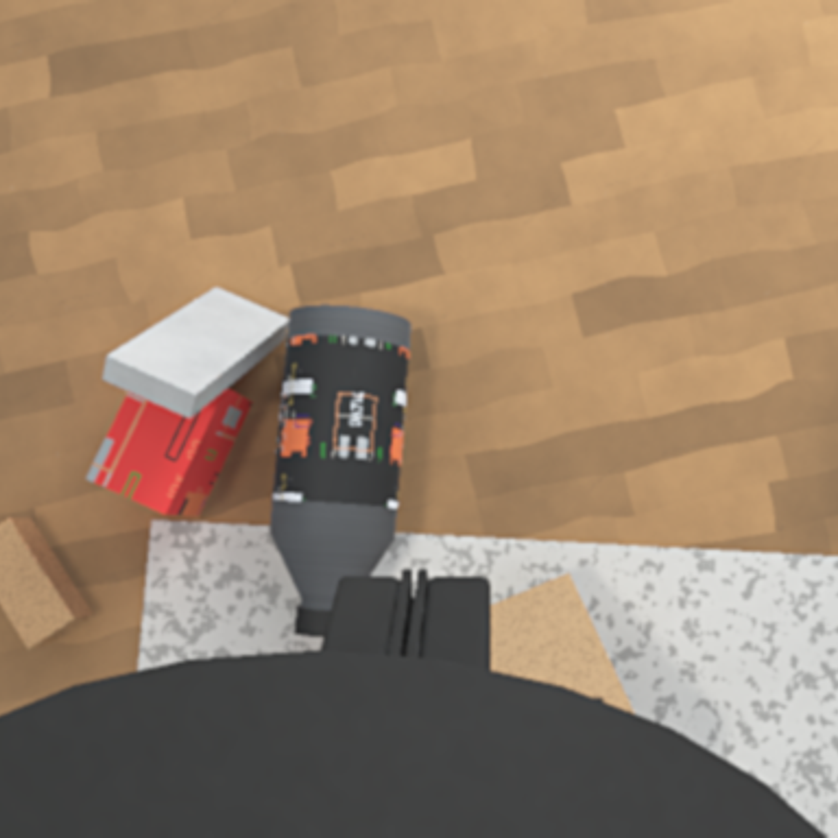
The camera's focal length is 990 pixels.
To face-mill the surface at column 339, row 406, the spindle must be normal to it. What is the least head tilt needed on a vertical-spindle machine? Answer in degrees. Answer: 5 deg
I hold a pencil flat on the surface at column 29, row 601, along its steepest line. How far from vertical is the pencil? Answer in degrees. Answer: 90 deg
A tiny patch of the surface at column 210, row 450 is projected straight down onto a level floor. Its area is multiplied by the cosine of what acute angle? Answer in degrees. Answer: 90 deg
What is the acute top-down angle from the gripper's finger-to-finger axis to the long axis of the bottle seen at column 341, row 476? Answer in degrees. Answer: 86 deg
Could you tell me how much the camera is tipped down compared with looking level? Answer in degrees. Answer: 82 deg
